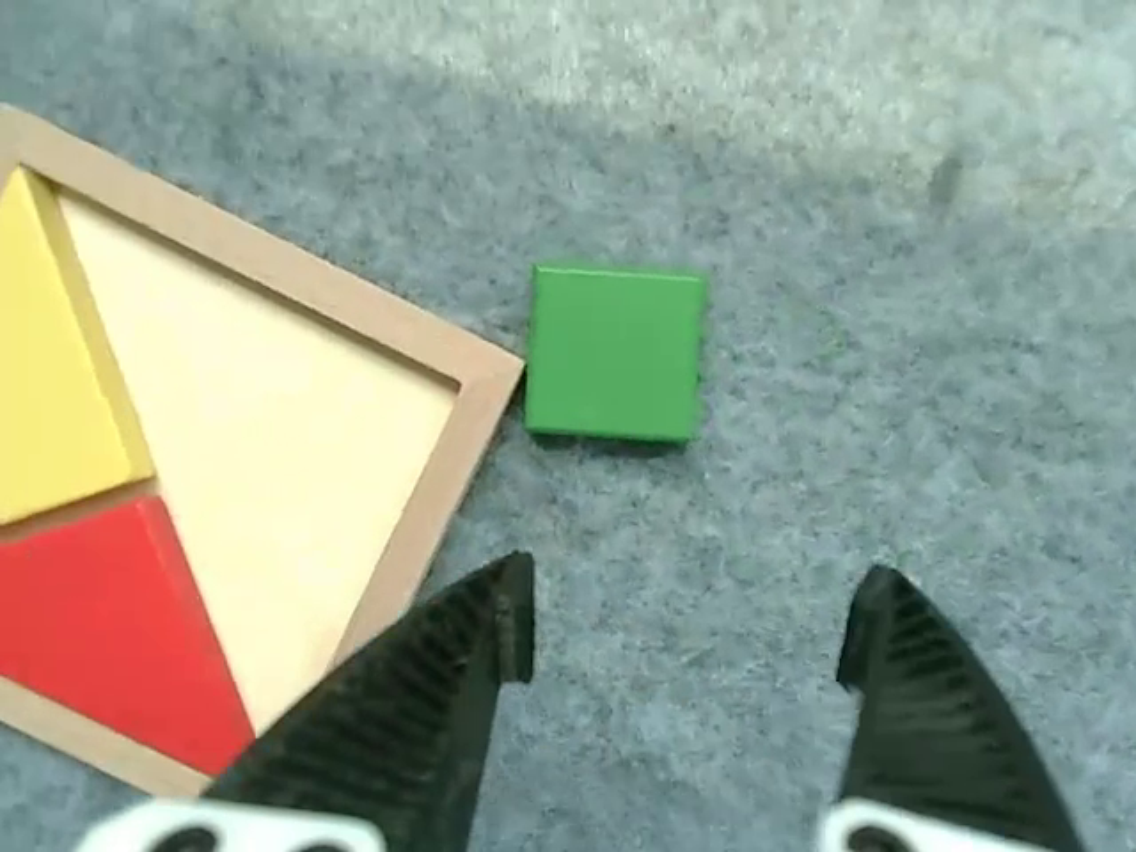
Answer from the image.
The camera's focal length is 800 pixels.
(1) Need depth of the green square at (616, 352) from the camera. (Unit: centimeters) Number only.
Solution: 16.1
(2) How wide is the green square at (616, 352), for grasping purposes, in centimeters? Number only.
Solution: 3.5
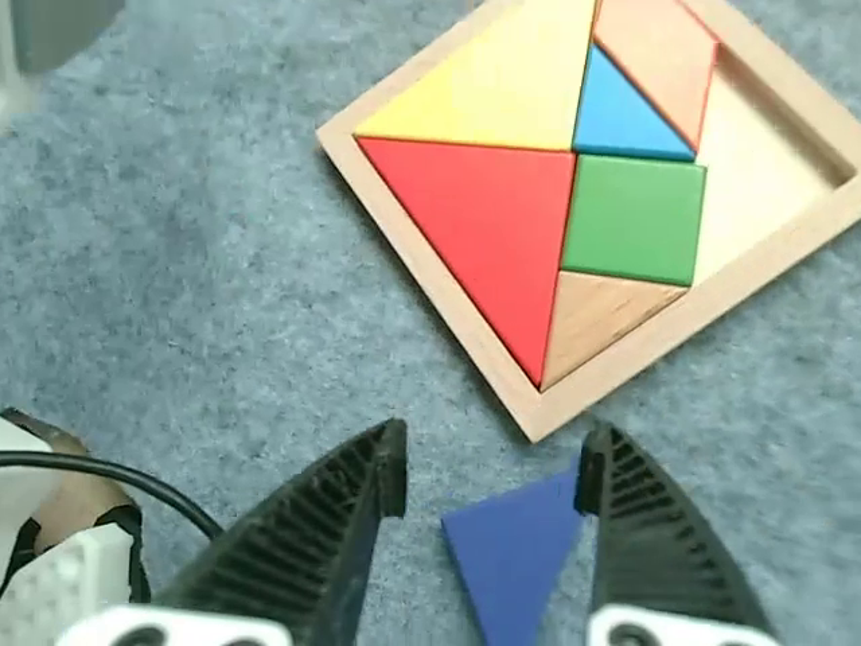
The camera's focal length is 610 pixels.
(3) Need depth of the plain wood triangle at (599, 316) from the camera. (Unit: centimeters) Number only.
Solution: 16.4
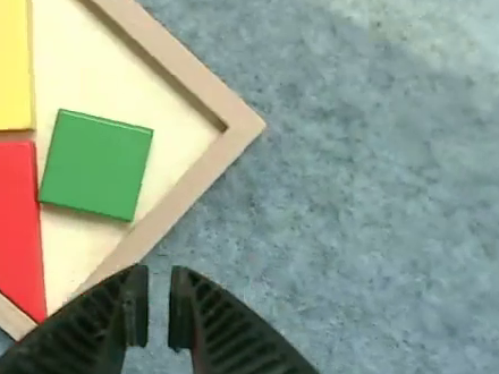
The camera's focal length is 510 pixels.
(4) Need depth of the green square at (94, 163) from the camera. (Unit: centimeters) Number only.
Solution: 18.4
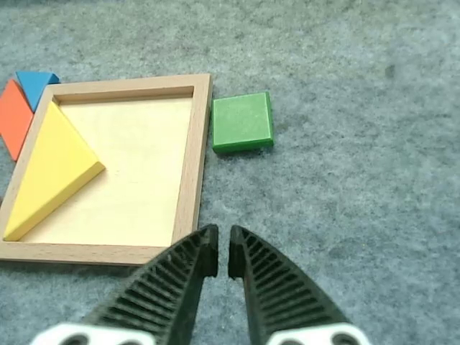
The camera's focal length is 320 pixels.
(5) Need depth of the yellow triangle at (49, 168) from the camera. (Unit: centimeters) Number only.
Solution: 19.5
